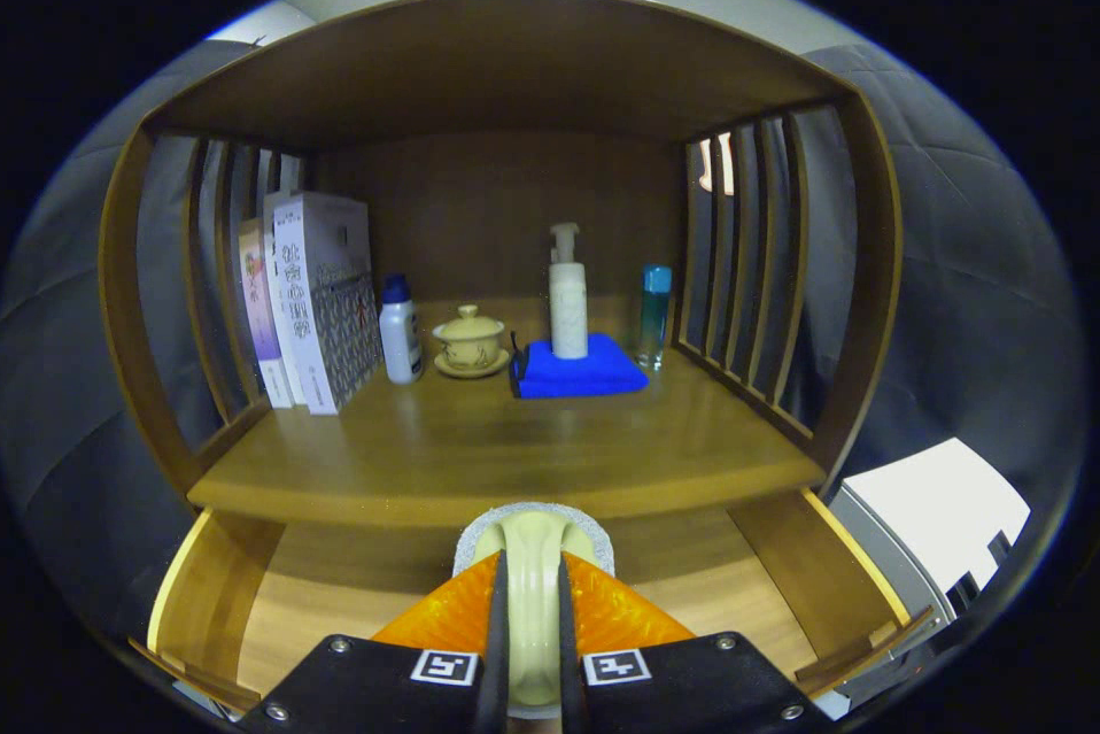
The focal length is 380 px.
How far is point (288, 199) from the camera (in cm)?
24.9
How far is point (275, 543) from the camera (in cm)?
30.3
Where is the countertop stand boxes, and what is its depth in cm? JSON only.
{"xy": [316, 296], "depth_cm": 30.9}
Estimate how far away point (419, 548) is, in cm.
33.2
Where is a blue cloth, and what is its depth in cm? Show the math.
Location: (578, 371)
Edges: (511, 372), (631, 361)
Span in pixels = sqrt((631 - 511)^2 + (372 - 361)^2) = 121 px
Real span: about 14.0 cm
Depth = focal length * real span / span in pixels = 380 * 14.0 / 121 = 44.0 cm
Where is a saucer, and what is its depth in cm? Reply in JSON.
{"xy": [475, 372], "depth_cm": 42.5}
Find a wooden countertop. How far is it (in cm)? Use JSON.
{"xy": [498, 457], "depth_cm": 29.0}
